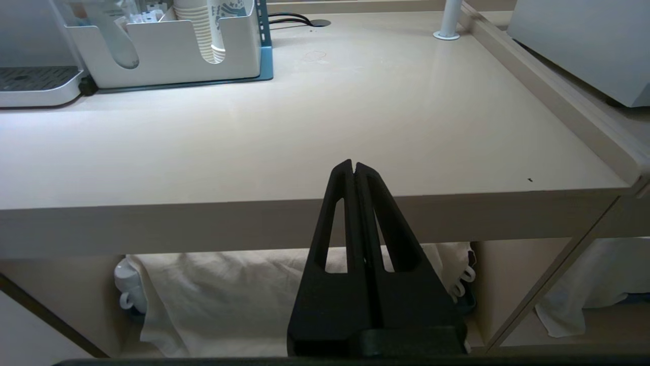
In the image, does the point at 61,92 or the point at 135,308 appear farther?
the point at 135,308

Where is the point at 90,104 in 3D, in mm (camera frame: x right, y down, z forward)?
(-376, -135, 529)

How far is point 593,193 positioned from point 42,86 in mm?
781

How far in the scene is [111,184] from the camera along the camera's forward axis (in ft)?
1.27

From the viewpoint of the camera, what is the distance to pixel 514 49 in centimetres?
59.9

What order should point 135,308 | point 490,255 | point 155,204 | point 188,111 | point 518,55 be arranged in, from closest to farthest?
1. point 155,204
2. point 188,111
3. point 518,55
4. point 490,255
5. point 135,308

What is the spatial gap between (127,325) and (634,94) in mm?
1017

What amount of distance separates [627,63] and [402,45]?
369mm

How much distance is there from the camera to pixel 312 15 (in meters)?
0.84

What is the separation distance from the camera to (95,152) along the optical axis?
433 millimetres

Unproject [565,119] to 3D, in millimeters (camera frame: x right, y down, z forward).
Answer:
(338, -97, 459)

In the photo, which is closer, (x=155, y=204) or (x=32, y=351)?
(x=155, y=204)

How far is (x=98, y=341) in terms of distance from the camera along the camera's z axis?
0.65m

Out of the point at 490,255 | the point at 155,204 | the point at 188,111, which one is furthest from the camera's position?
the point at 490,255

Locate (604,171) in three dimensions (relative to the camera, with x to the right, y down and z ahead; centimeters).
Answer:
(33.2, -2.1, 38.8)

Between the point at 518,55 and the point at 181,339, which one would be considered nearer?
the point at 518,55

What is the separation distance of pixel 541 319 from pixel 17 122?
1.07 m

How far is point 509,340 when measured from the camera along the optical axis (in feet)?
2.40

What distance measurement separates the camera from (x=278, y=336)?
0.73m

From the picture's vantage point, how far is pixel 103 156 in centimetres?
42.7

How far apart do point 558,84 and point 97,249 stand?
0.69m

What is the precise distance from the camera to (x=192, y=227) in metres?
0.39

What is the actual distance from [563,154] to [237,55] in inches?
19.55
